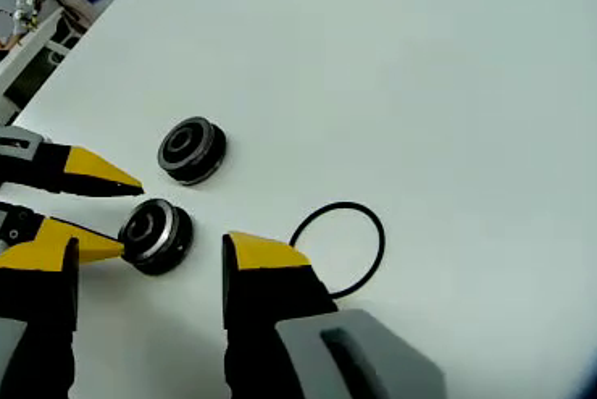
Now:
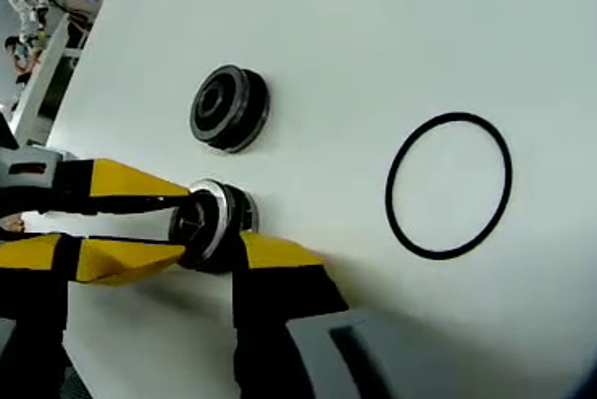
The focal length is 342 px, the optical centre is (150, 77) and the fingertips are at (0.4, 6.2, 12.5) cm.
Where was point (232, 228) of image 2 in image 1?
[172, 241]
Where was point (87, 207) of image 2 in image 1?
[53, 185]
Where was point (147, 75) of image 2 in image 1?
[127, 99]
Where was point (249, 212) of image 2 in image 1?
[190, 232]
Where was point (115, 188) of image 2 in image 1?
[84, 171]
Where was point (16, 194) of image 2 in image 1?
out of view
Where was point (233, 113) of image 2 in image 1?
[194, 156]
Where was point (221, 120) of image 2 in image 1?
[184, 158]
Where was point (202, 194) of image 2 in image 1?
[155, 208]
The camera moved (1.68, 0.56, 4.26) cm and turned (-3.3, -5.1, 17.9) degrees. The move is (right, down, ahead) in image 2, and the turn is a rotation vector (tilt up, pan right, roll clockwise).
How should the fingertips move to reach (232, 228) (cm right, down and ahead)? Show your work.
In image 1: (172, 241)
Lens distortion: too large to triangulate
Estimated depth ≈ 12.4 cm
Right of the camera ≈ 3.3 cm
Down from the camera ≈ 6.0 cm
From the fingertips = (right, down, depth) − fingertips = (3.3, 6.0, 12.4) − (0.4, 6.2, 12.5) = (2.9, -0.2, -0.1) cm
Between the fingers? maybe
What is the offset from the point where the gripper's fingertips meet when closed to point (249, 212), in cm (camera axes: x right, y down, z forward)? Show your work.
In image 1: (190, 232)
Lens distortion: too large to triangulate
Estimated depth ≈ 13.1 cm
Right of the camera ≈ 4.1 cm
Down from the camera ≈ 5.6 cm
From the fingertips = (right, down, depth) − fingertips = (4.1, 5.6, 13.1) − (0.4, 6.2, 12.5) = (3.7, -0.6, 0.6) cm
Between the fingers? maybe
